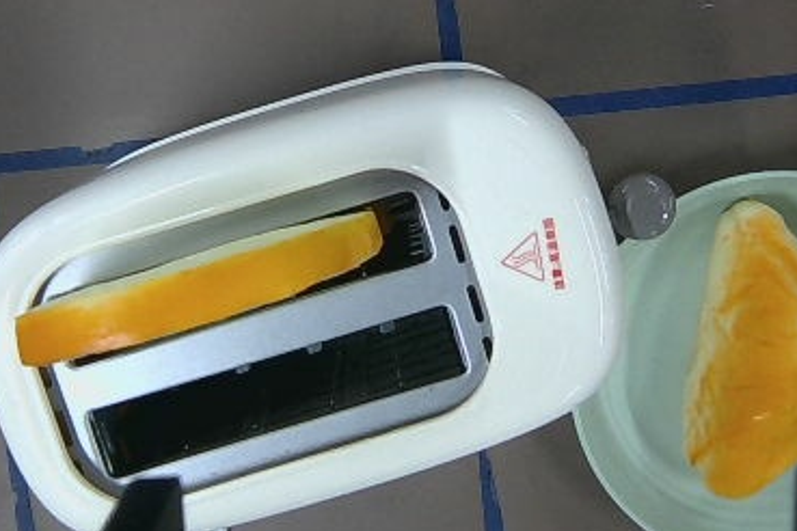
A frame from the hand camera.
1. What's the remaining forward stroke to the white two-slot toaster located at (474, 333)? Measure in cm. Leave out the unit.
18.0
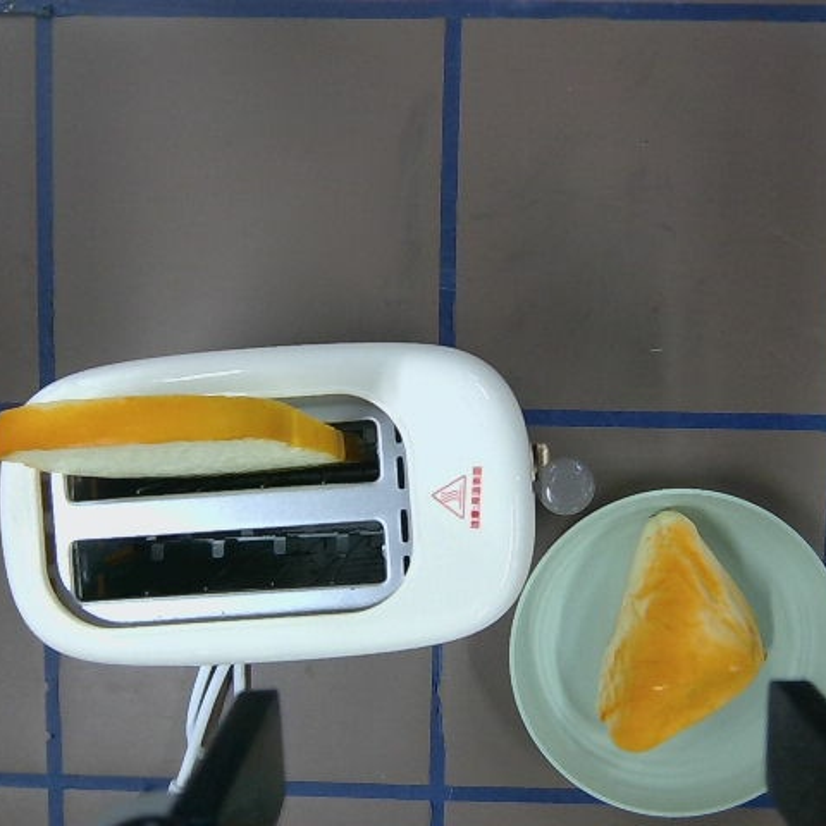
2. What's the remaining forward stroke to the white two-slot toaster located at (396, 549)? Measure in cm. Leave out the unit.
16.7
